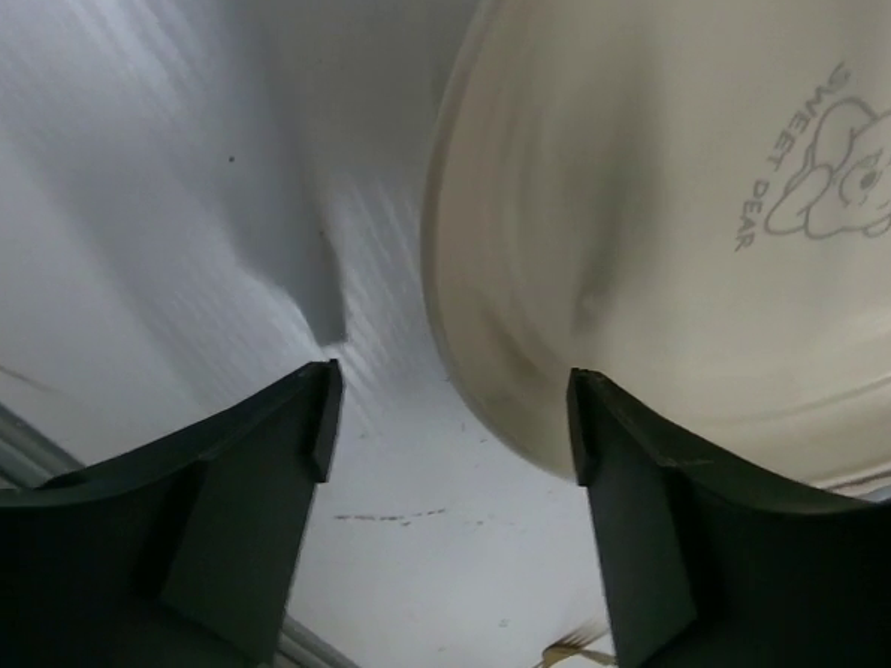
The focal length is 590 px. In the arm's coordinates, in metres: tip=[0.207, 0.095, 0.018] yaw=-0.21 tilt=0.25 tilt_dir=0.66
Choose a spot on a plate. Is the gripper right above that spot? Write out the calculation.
Plate: at (691, 175)
Spot straight below the gripper: (450, 380)
Error right in the picture: about 0.056 m
Error up in the picture: about 0.050 m
Picture right, in the arm's axes = (cos(yaw), sin(yaw)) = (cos(-0.21), sin(-0.21)) = (0.978, -0.208)
Picture up, in the arm's axes = (-sin(yaw), cos(yaw)) = (0.208, 0.978)
Move = error right * picture right + error up * picture up = 0.056 * (0.978, -0.208) + 0.050 * (0.208, 0.978) = (0.065, 0.037) m
New position = tip + move = (0.207, 0.095) + (0.065, 0.037) = (0.272, 0.132) m
Length of the move = sqrt(0.065^2 + 0.037^2) = 0.075 m
Lined up (within 0.02 m)? 0.075 >= 0.02, so no
